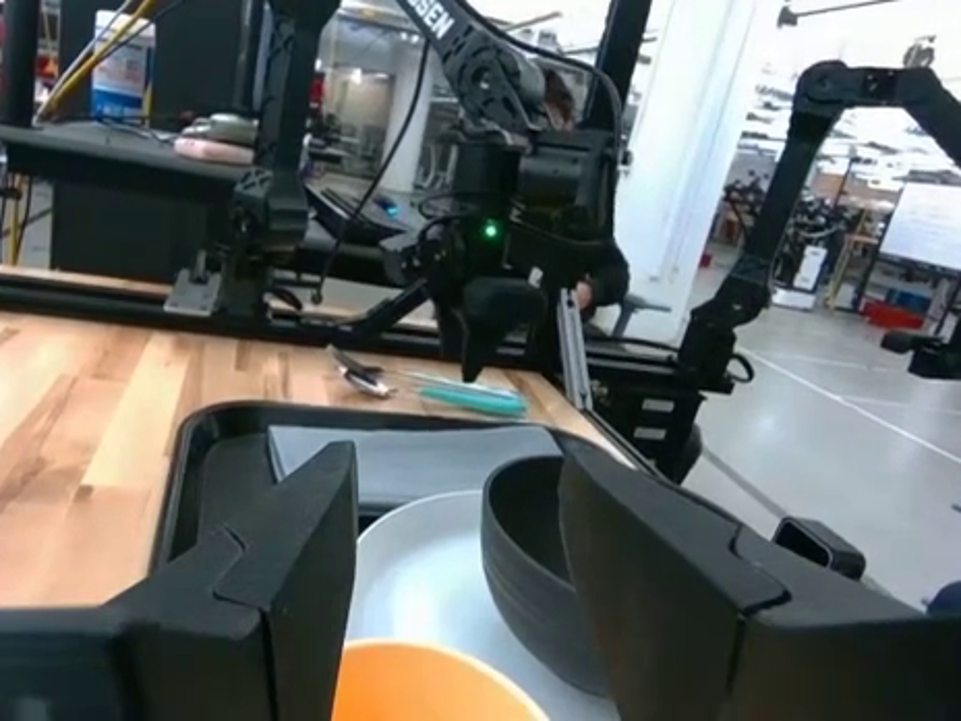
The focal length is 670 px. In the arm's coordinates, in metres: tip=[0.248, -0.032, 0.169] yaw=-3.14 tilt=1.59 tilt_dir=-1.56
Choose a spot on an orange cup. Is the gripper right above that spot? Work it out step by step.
Orange cup: at (425, 682)
Where the gripper would land: below the image
Offset right in the image: about 0.021 m
Offset up in the image: about 0.079 m
Image right, in the arm's axes = (cos(yaw), sin(yaw)) = (cos(-3.14), sin(-3.14)) = (-1.000, -0.002)
Image up, in the arm's axes = (-sin(yaw), cos(yaw)) = (0.002, -1.000)
Move = offset right * image right + offset up * image up = 0.021 * (-1.000, -0.002) + 0.079 * (0.002, -1.000) = (-0.021, -0.079) m
Target = tip + move = (0.248, -0.032) + (-0.021, -0.079) = (0.227, -0.111) m
Distance to move = sqrt((-0.021)^2 + (-0.079)^2) = 0.082 m
Lined up (within 0.02 m)? 0.082 >= 0.02, so no
